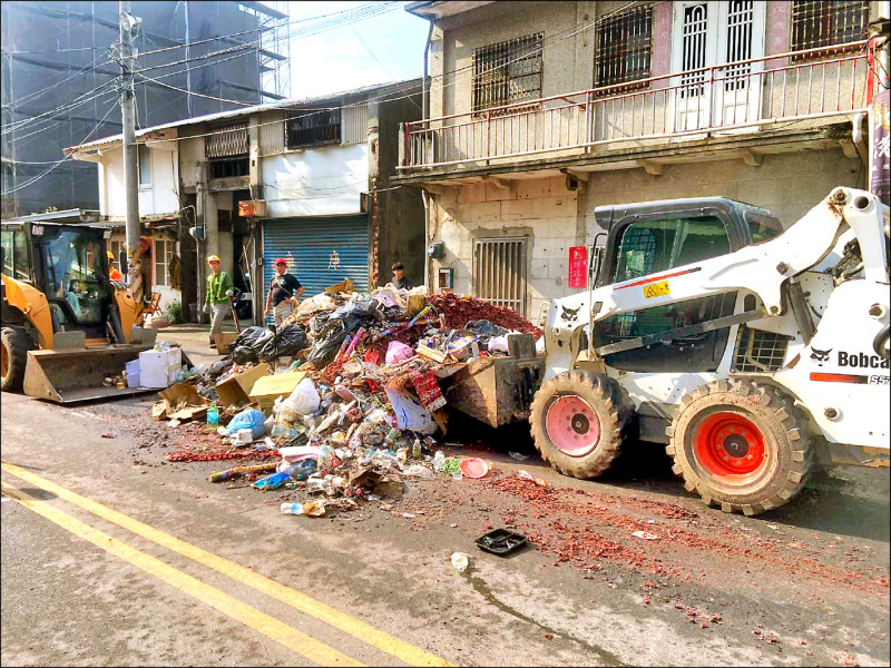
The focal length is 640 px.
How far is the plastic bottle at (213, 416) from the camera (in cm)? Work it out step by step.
Endpoints: (214, 403), (214, 429)
Physical size ≈ 28.9 cm
Size in the image = 429 − 403 = 26 px
Distance from the camera = focal length × physical size / size in the image = 640 × 28.9 / 26 = 711.4 cm
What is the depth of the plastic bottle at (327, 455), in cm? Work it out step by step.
Endpoints: (325, 443), (327, 471)
Physical size ≈ 23.2 cm
Size in the image = √((327 − 325)² + (471 − 443)²) = 28 px
Distance from the camera = focal length × physical size / size in the image = 640 × 23.2 / 28 = 530.3 cm
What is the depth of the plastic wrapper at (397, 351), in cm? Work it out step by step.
Endpoints: (385, 354), (414, 354)
Physical size ≈ 32.0 cm
Size in the image = 414 − 385 = 29 px
Distance from the camera = focal length × physical size / size in the image = 640 × 32.0 / 29 = 706.2 cm
